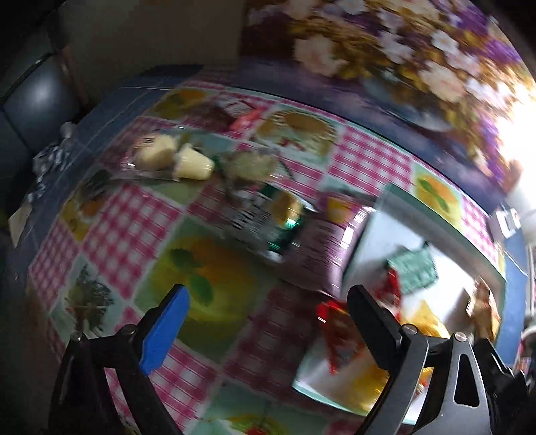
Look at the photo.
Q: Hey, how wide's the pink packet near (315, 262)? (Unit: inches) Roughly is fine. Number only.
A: 2
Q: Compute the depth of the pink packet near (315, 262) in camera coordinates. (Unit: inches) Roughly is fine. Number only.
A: 6
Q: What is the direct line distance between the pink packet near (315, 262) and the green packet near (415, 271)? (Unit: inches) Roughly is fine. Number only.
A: 4
